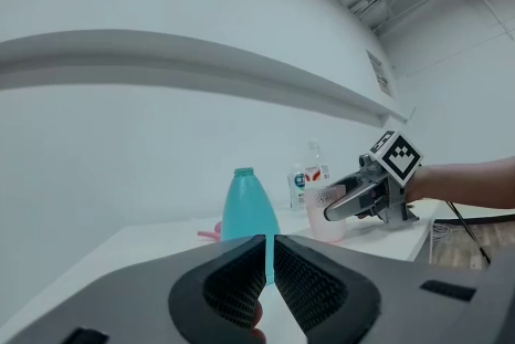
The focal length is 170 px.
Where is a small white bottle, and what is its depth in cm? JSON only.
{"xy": [296, 177], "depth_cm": 56.3}
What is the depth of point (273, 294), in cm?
14.9
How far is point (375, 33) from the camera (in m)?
2.06
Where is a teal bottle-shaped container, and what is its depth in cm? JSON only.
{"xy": [250, 215], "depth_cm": 16.6}
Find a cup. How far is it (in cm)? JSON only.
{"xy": [318, 197], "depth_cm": 26.4}
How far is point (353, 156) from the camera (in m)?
1.23
